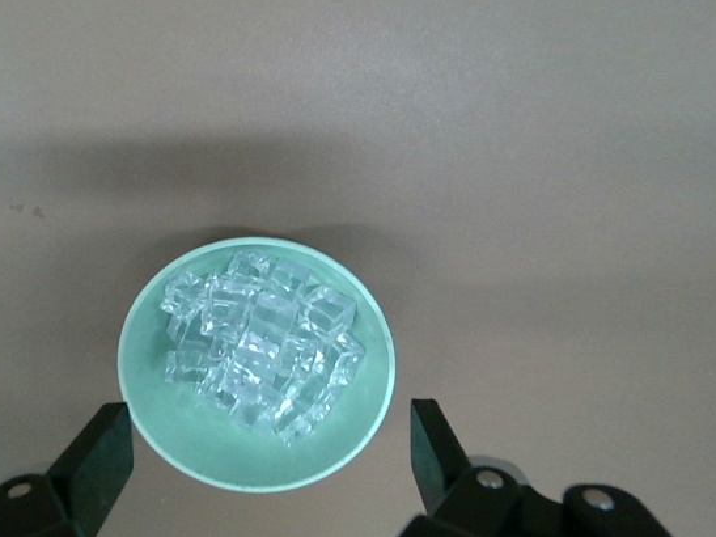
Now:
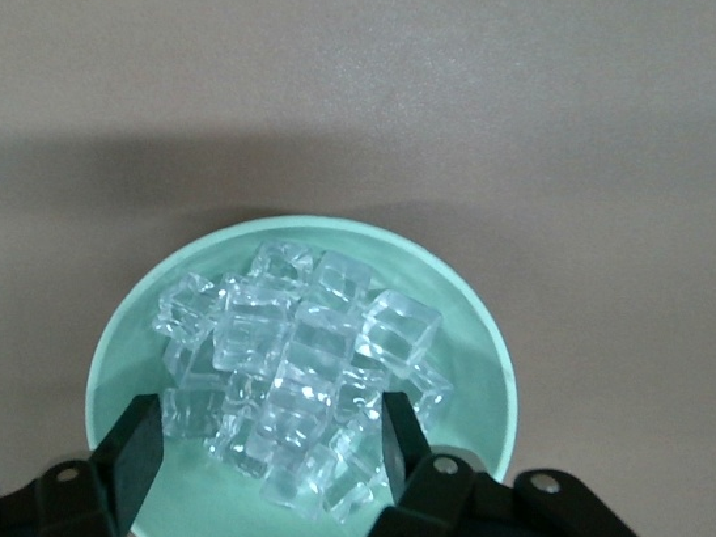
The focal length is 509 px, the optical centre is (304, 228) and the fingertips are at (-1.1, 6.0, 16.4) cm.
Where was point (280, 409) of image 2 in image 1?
[243, 359]
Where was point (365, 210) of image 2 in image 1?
[309, 229]
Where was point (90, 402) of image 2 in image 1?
[120, 360]
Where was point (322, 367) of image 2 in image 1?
[273, 335]
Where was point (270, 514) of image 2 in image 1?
[238, 437]
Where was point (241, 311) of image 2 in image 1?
[219, 297]
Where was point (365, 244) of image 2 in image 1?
[306, 256]
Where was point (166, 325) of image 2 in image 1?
[170, 306]
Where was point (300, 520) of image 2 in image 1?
[258, 440]
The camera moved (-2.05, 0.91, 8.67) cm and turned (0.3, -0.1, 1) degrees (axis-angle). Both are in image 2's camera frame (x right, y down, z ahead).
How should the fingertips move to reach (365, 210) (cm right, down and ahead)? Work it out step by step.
Match in image 1: (309, 229)
Lens distortion: small
With the camera's turn undone = (309, 229) rotated by (-0.3, 0.1, -1) degrees = (310, 232)
Shift in x = 310 − 365 = -55 px
Pixels from centre = 310 − 304 = 6 px
Depth = (focal length × move right − pixels from centre × move ahead) / shift = (509 × (-2.05) − 6 × 8.67) / (-55) = (-1043.45 − 52.02) / (-55) = -1095.47 / (-55) = 19.9 cm
Right of the camera = (x − centre x) × depth / focal length = (365 − 304) × 19.9 / 509 = 2.4 cm
Down from the camera = (y − centre y) × depth / focal length = (210 − 228) × 19.9 / 509 = -0.7 cm
Offset = (right, down, depth) − fingertips = (2.4, -0.7, 19.9) − (-1.1, 6.0, 16.4) = (3.5, -6.7, 3.5) cm
Would closing now pinch that exact spot? no
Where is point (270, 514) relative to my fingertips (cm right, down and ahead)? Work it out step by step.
Match in image 1: (238, 437)
Lens distortion: small
With the camera's turn undone = (238, 437) rotated by (-0.3, 0.1, -1) degrees = (242, 441)
Shift in y = 441 − 514 = -73 px
Pixels from centre = 441 − 228 = 213 px
Depth = (focal length × move down − pixels from centre × move ahead) / shift = (509 × 0.91 − 213 × 8.67) / (-73) = (463.19 − 1846.71) / (-73) = -1383.52 / (-73) = 19.0 cm
Right of the camera = (x − centre x) × depth / focal length = (270 − 304) × 19.0 / 509 = -1.3 cm
Down from the camera = (y − centre y) × depth / focal length = (514 − 228) × 19.0 / 509 = 10.7 cm
Offset = (right, down, depth) − fingertips = (-1.3, 10.7, 19.0) − (-1.1, 6.0, 16.4) = (-0.2, 4.7, 2.6) cm
Would closing now pinch that exact spot? no
